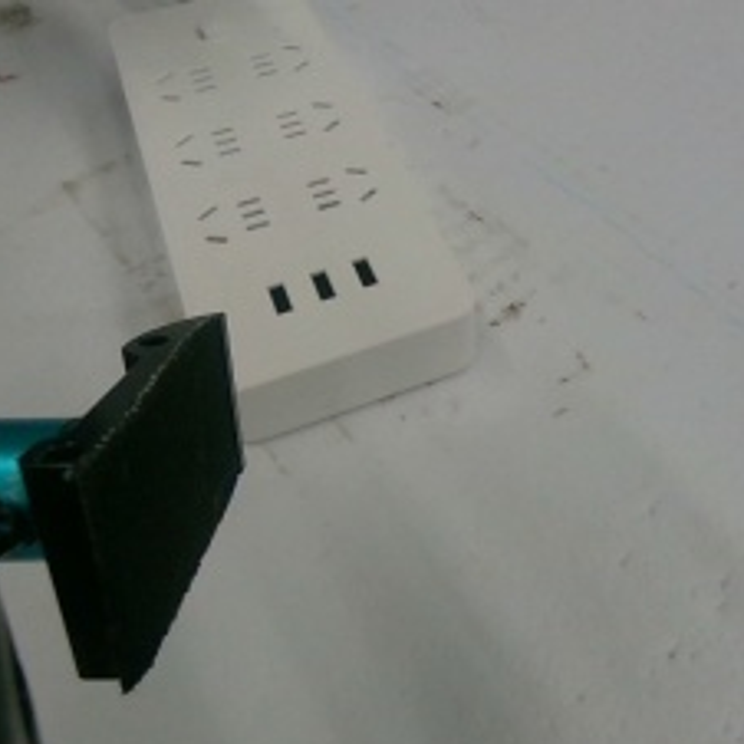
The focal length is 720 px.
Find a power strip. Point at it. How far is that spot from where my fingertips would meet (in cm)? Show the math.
Where the fingertips would meet: at (500, 436), depth ≈ 11.2 cm
Power strip: at (301, 235), depth ≈ 23.9 cm
Forward = object depth - fingertip depth = 23.9 - 11.2 = 12.7 cm
Right of the fingertips ≈ -5.6 cm
Down from the fingertips ≈ -6.0 cm
Total distance = √(forward² + right² + down²) = √(12.7² + (-5.6)² + (-6.0)²) = 15.1 cm
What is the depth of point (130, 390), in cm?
8.6
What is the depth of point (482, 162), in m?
0.303
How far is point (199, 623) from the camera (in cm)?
19.8
